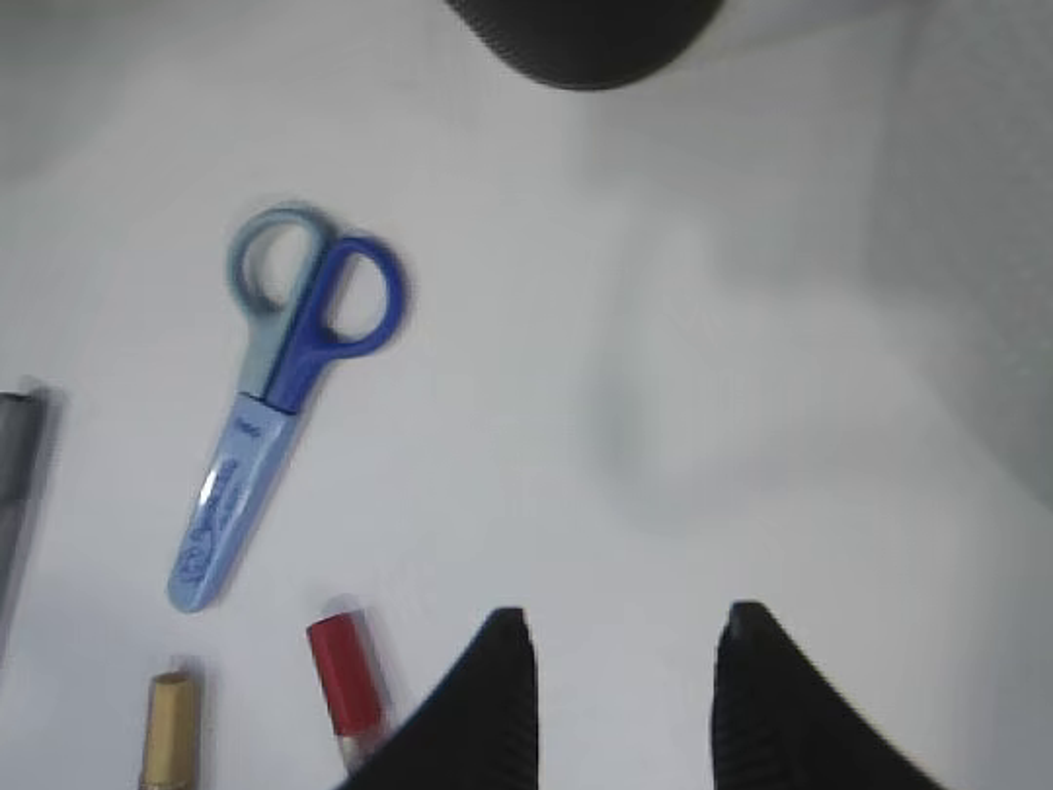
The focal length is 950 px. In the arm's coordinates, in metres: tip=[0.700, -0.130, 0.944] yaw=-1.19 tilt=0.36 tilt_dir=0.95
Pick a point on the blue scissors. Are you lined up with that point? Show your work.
Blue scissors: pixel (293, 391)
Spot straight below the gripper: (712, 459)
Offset right in the image ≈ -0.122 m
Offset up in the image ≈ 0.018 m
Image right, in the arm's axes = (cos(yaw), sin(yaw)) = (cos(-1.19), sin(-1.19)) = (0.372, -0.928)
Image up, in the arm's axes = (-sin(yaw), cos(yaw)) = (0.928, 0.372)
Move = offset right × image right + offset up × image up = -0.122 × (0.372, -0.928) + 0.018 × (0.928, 0.372) = (-0.029, 0.120) m
Goal = tip + move = (0.700, -0.130) + (-0.029, 0.120) = (0.671, -0.010) m
Length of the move = √((-0.029)² + 0.120²) = 0.123 m
Lined up (within 0.02 m)? 0.123 ≥ 0.02, so no
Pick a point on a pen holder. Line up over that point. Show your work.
Pen holder: pixel (585, 30)
Spot straight below the gripper: (712, 459)
Offset right in the image ≈ -0.029 m
Offset up in the image ≈ 0.106 m
Image right, in the arm's axes = (cos(yaw), sin(yaw)) = (cos(-1.19), sin(-1.19)) = (0.372, -0.928)
Image up, in the arm's axes = (-sin(yaw), cos(yaw)) = (0.928, 0.372)
Move = offset right × image right + offset up × image up = -0.029 × (0.372, -0.928) + 0.106 × (0.928, 0.372) = (0.088, 0.066) m
Goal = tip + move = (0.700, -0.130) + (0.088, 0.066) = (0.788, -0.064) m
Length of the move = √(0.088² + 0.066²) = 0.110 m
Lined up already (within 0.02 m)? 0.110 ≥ 0.02, so no
